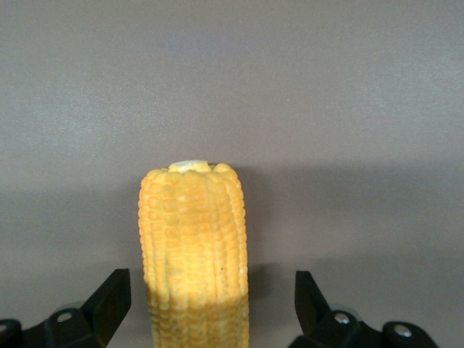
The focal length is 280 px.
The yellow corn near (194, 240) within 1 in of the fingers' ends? no
